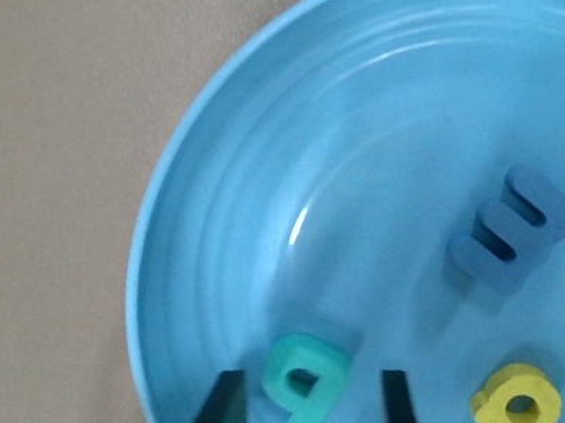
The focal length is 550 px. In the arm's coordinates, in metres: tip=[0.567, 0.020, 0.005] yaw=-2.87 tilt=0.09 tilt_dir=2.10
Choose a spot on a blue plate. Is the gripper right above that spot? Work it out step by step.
Blue plate: pixel (356, 106)
Going straight down, the gripper lands at: (312, 395)
Offset right in the image ≈ 0.015 m
Offset up in the image ≈ 0.087 m
Image right, in the arm's axes = (cos(yaw), sin(yaw)) = (cos(-2.87), sin(-2.87)) = (-0.963, -0.268)
Image up, in the arm's axes = (-sin(yaw), cos(yaw)) = (0.268, -0.963)
Move = offset right * image right + offset up * image up = 0.015 * (-0.963, -0.268) + 0.087 * (0.268, -0.963) = (0.009, -0.088) m
New position = tip + move = (0.567, 0.020) + (0.009, -0.088) = (0.576, -0.068) m
Distance to move = sqrt(0.009^2 + (-0.088)^2) = 0.088 m
Lined up (within 0.02 m)? 0.088 >= 0.02, so no
